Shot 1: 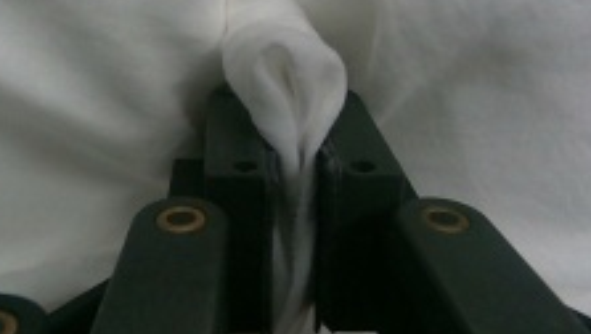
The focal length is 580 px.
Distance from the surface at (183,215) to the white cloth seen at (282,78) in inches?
approximately 1.2 in
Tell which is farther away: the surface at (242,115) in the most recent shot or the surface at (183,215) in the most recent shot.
the surface at (242,115) in the most recent shot
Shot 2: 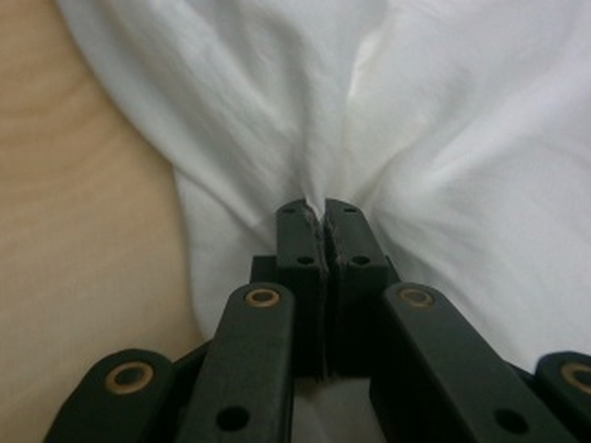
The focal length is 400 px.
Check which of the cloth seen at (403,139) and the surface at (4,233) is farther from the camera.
the cloth seen at (403,139)
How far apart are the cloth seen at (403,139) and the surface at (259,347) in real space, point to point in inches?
approximately 3.6 in
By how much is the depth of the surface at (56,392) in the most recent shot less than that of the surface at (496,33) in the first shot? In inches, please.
1.2 in
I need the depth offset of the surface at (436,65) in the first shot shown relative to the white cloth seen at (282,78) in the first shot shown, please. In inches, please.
approximately 1.2 in
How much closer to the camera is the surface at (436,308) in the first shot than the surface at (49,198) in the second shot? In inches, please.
1.9 in
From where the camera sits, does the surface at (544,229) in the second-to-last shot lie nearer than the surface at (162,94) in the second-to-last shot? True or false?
false
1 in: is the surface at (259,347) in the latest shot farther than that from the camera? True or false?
true
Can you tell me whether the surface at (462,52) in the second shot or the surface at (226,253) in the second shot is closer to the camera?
the surface at (226,253) in the second shot
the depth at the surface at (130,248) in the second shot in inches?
approximately 4.4 in
